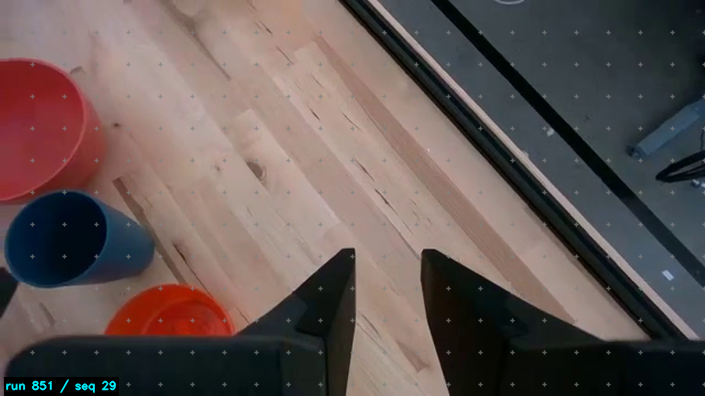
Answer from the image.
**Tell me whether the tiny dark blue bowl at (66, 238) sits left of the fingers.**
yes

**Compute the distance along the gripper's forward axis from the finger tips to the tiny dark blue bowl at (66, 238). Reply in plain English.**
Approx. 19.3 centimeters.

